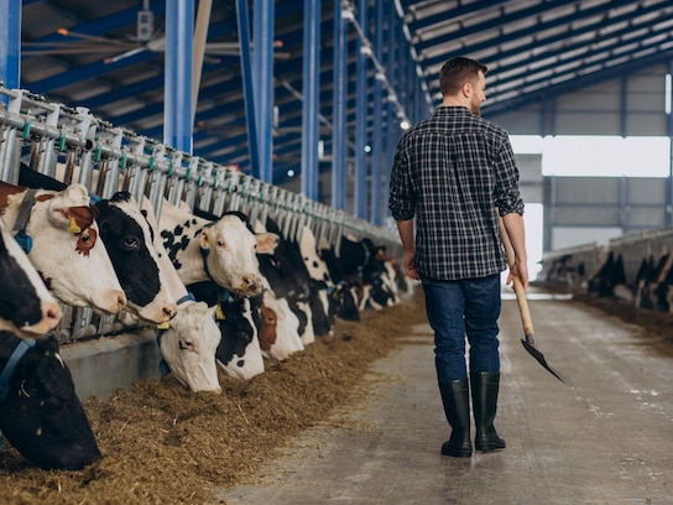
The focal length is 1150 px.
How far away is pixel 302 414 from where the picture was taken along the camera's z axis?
6.89 metres

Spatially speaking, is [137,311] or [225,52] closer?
[137,311]

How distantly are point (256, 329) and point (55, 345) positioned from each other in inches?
146

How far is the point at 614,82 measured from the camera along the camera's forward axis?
53339 mm

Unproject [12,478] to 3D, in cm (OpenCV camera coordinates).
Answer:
(-121, 84, 430)

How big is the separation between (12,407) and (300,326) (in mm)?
6152

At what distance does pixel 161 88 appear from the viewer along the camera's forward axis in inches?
1139

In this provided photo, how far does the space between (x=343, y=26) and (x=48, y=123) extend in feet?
52.4

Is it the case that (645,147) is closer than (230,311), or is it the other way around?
(230,311)

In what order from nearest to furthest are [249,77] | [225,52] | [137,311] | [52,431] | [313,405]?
[52,431]
[137,311]
[313,405]
[249,77]
[225,52]

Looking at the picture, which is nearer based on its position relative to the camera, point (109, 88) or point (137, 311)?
point (137, 311)

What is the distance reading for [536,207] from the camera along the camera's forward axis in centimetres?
5416

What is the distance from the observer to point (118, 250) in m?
5.39

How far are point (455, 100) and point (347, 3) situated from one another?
49.0 ft

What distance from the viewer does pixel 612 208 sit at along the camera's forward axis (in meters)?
53.4

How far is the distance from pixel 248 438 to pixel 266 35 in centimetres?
1011

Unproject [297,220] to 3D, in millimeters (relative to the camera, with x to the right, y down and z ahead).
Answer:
(-460, -373, 13629)

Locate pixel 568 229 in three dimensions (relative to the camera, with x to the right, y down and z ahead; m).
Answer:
(10.88, -1.07, 54.24)

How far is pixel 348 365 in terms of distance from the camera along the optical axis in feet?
31.9

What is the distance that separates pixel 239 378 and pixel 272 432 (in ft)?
4.91

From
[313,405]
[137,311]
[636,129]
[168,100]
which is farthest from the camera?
[636,129]

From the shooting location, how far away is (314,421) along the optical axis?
682cm

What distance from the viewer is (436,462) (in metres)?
5.58
